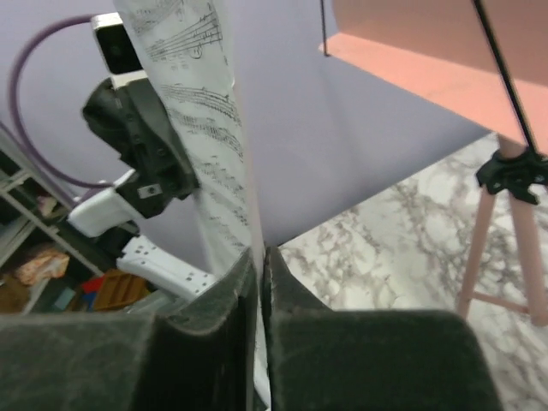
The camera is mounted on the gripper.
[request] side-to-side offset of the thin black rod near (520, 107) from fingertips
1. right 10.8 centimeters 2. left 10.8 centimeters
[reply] 1
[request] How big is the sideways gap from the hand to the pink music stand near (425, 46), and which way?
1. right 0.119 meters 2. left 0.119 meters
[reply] 1
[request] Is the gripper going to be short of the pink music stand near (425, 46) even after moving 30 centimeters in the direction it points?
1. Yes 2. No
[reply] 2
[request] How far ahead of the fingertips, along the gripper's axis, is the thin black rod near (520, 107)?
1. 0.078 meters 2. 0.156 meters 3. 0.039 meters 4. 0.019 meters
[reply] 3
